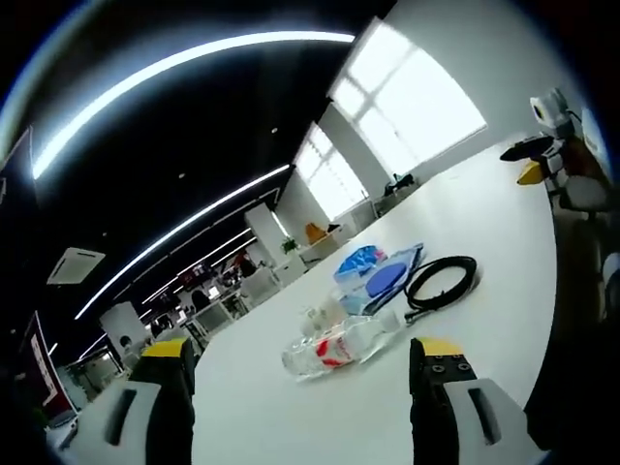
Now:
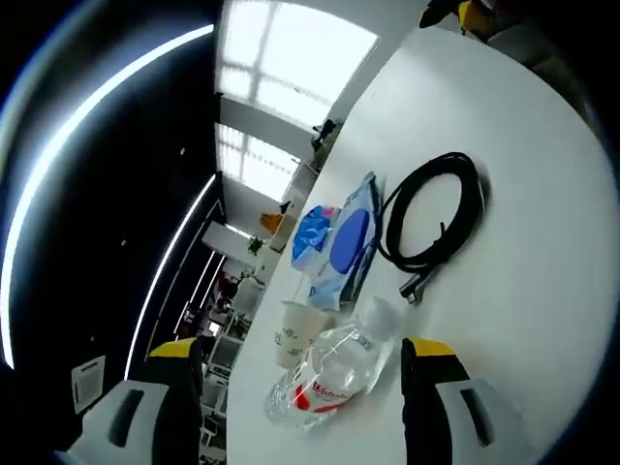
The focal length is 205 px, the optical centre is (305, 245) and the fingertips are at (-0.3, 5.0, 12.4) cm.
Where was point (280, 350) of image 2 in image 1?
[308, 321]
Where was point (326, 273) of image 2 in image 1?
[360, 291]
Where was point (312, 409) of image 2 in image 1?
[324, 358]
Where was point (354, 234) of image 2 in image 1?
[390, 277]
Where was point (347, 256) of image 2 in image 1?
[379, 287]
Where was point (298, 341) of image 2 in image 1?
[325, 321]
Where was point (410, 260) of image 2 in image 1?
[416, 301]
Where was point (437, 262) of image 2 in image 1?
[430, 308]
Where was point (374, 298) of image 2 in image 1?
[391, 310]
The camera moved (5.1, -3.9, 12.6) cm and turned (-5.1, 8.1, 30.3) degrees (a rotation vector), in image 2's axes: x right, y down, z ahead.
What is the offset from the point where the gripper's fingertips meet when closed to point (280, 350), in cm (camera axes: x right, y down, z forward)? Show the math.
Match in image 1: (308, 321)
Lens distortion: too large to triangulate
Depth: about 23.6 cm
Right of the camera: about -3.2 cm
Down from the camera: about 13.4 cm
From the fingertips = (right, down, depth) - fingertips = (-3.2, 13.4, 23.6) - (-0.3, 5.0, 12.4) = (-2.9, 8.4, 11.2) cm
If I closed now, would that point be between the fingertips? no
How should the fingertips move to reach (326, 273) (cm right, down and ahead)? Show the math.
Match in image 1: (360, 291)
Lens distortion: small
With the camera's turn undone = (360, 291) rotated by (5.1, -8.1, -30.3) degrees = (341, 247)
Shift in y = 247 - 273 = -26 px
Pixels from centre = 247 - 245 = 2 px
Depth = (focal length * move down - pixels from centre * move ahead) / shift = (205 * (-3.9) - 2 * 12.6) / (-26) = (-799.5 - 25.2) / (-26) = -824.7 / (-26) = 31.7 cm
Right of the camera = (x - centre x) * depth / focal length = (326 - 305) * 31.7 / 205 = 3.2 cm
Down from the camera = (y - centre y) * depth / focal length = (273 - 245) * 31.7 / 205 = 4.3 cm
From the fingertips = (right, down, depth) - fingertips = (3.2, 4.3, 31.7) - (-0.3, 5.0, 12.4) = (3.5, -0.7, 19.3) cm
If I closed now, would that point be between the fingertips? no
